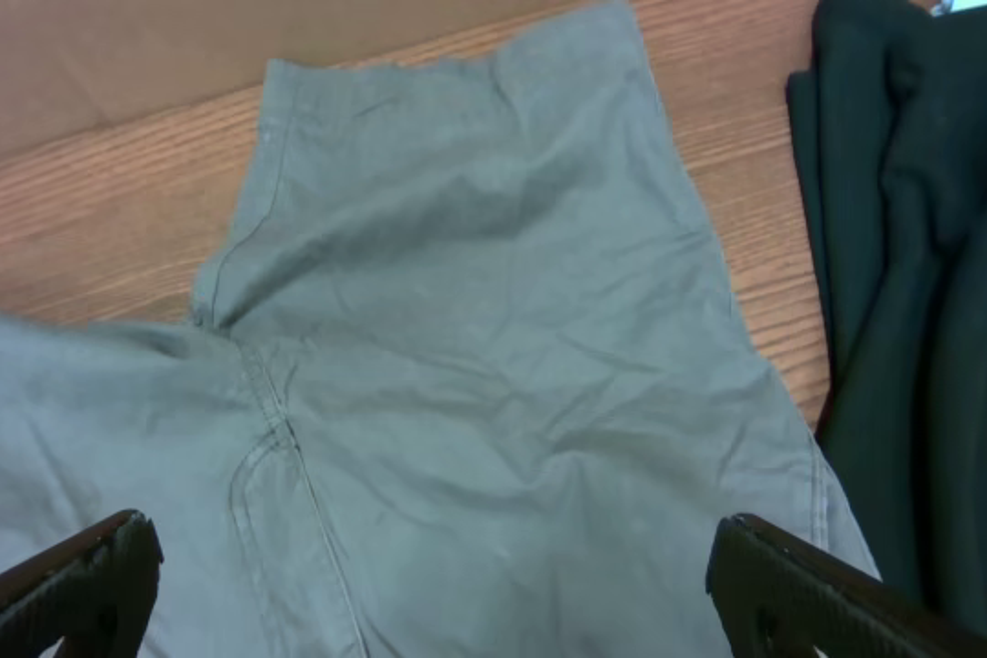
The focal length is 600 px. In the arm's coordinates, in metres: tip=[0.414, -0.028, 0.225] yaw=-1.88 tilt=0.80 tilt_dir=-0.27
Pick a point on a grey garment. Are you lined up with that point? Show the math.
Grey garment: pixel (441, 441)
Going straight down, the gripper lands at: (450, 553)
Error right in the image: about -0.005 m
Error up in the image: about 0.059 m
Image right, in the arm's axes = (cos(yaw), sin(yaw)) = (cos(-1.88), sin(-1.88)) = (-0.304, -0.953)
Image up, in the arm's axes = (-sin(yaw), cos(yaw)) = (0.953, -0.304)
Move = error right * image right + error up * image up = -0.005 * (-0.304, -0.953) + 0.059 * (0.953, -0.304) = (0.058, -0.013) m
New position = tip + move = (0.414, -0.028) + (0.058, -0.013) = (0.472, -0.041) m
Length of the move = sqrt(0.058^2 + (-0.013)^2) = 0.059 m
Lined up (within 0.02 m)? 0.059 >= 0.02, so no
